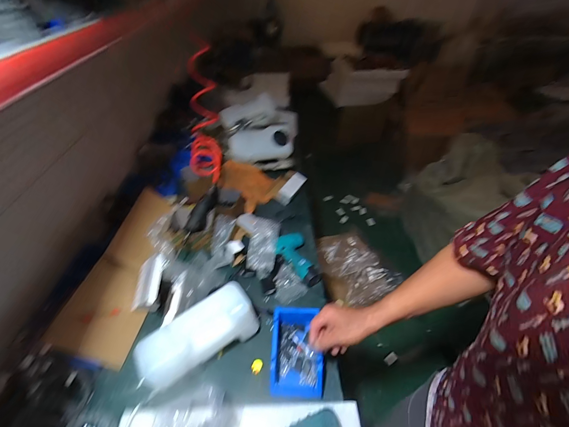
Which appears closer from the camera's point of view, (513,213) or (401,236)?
(513,213)

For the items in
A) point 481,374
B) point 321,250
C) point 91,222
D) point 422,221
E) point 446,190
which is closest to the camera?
point 481,374

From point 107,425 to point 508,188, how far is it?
189.5 centimetres

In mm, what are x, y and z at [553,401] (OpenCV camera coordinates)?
(194, 135, 195)

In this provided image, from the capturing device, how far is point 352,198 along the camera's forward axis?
2.260m

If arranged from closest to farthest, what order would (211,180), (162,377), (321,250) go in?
(162,377) < (211,180) < (321,250)

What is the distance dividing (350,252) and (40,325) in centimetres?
118.0

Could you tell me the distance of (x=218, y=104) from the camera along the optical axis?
153.5 centimetres

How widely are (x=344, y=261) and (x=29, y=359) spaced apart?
1153mm

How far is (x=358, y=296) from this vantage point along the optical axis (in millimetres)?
1284

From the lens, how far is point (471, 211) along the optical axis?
4.864ft

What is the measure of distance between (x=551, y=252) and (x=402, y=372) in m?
1.345

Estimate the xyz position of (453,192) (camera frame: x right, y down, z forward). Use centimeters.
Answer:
(96.3, -12.0, 154.9)

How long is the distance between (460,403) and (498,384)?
0.298 ft

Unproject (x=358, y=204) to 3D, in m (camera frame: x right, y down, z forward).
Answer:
(0.615, -0.077, 2.246)

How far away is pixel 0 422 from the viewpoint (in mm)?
540

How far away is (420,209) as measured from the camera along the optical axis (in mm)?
2020

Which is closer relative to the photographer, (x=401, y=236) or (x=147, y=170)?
(x=147, y=170)

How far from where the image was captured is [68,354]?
605 mm

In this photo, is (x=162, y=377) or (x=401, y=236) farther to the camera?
(x=401, y=236)

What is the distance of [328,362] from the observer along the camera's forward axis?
65.9cm

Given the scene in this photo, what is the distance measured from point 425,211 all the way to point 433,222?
0.094 m

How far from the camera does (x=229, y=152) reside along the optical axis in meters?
1.101
